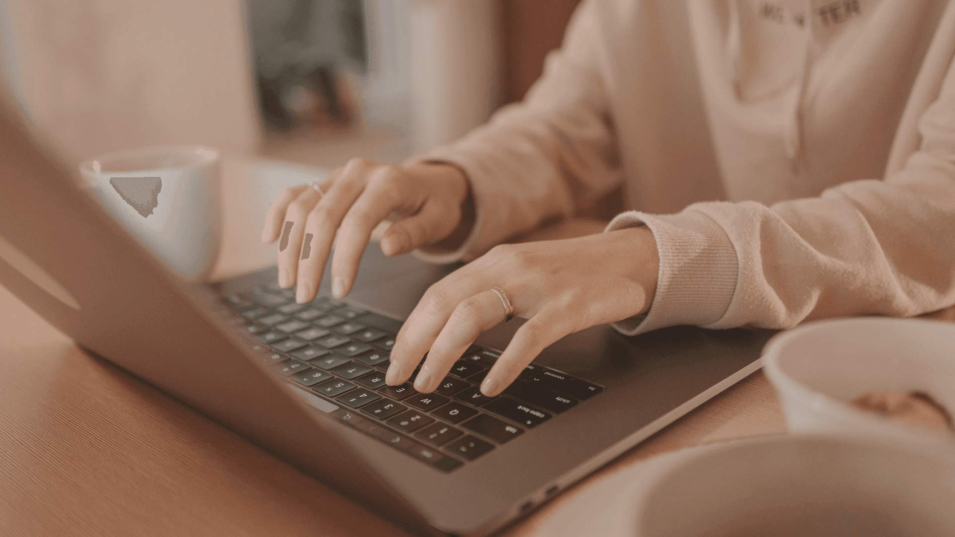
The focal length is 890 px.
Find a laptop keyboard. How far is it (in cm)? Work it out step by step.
Position in the image: (396, 412)
Opposite edges: (225, 300), (534, 426)
Size in the image = sqrt((534 - 225)^2 + (426 - 300)^2) = 334 px
Actual size ≈ 18.6 cm
Depth = focal length * actual size / size in the image = 890 * 18.6 / 334 = 49.6 cm
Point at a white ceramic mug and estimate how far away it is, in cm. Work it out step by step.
Position in the image: (164, 202)
Opposite edges: (108, 153), (218, 250)
Size in the image = sqrt((218 - 108)^2 + (250 - 153)^2) = 147 px
Actual size ≈ 10.8 cm
Depth = focal length * actual size / size in the image = 890 * 10.8 / 147 = 65.4 cm
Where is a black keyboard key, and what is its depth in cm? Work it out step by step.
Position in the image: (563, 383)
Opposite edges: (528, 376), (602, 391)
Size in the image = sqrt((602 - 528)^2 + (391 - 376)^2) = 76 px
Actual size ≈ 4.2 cm
Depth = focal length * actual size / size in the image = 890 * 4.2 / 76 = 49.2 cm
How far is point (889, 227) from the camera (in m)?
0.588
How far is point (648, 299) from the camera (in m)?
0.556
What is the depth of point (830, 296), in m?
0.570
